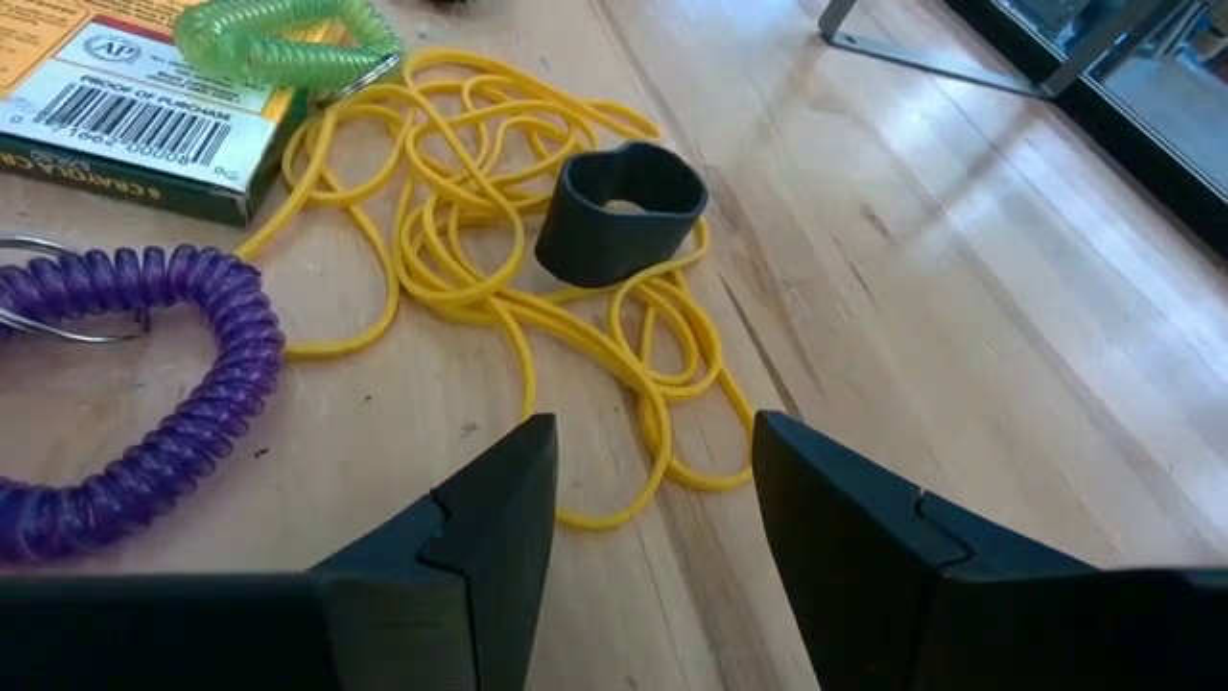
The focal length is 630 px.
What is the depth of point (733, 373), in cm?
15.5
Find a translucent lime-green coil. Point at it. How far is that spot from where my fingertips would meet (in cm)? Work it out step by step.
Where the fingertips would meet: at (671, 449), depth ≈ 10.9 cm
Translucent lime-green coil: at (290, 41), depth ≈ 14.1 cm
Ahead = object depth − fingertip depth = 14.1 − 10.9 = 3.2 cm
Right of the fingertips ≈ -8.4 cm
Down from the fingertips ≈ -8.7 cm
Total distance = √(ahead² + right² + down²) = √(3.2² + (-8.4)² + (-8.7)²) = 12.5 cm
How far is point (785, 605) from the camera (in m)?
0.12
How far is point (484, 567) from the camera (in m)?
0.06
